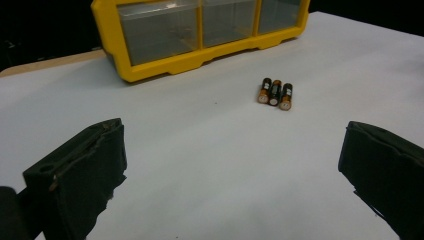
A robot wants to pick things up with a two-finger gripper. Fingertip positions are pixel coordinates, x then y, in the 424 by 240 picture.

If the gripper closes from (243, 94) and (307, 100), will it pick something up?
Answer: Yes

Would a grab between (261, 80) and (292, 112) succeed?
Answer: Yes

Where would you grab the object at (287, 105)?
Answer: [[252, 91], [298, 99]]

